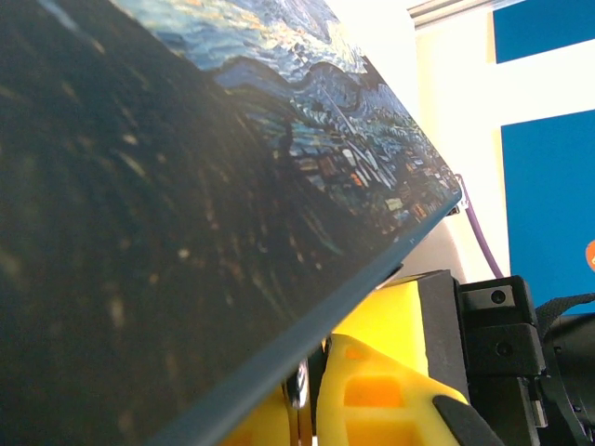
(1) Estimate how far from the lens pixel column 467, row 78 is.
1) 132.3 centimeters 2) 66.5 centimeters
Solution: 2
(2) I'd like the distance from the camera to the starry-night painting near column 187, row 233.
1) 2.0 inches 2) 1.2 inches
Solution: 1
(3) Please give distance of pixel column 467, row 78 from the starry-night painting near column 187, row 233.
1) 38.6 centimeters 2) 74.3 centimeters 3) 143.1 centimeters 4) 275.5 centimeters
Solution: 2
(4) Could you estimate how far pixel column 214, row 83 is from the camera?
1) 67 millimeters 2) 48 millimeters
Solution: 1
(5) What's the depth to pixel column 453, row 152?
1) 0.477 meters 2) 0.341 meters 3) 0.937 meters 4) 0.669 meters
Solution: 4
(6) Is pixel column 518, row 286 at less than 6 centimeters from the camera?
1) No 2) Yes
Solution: 1
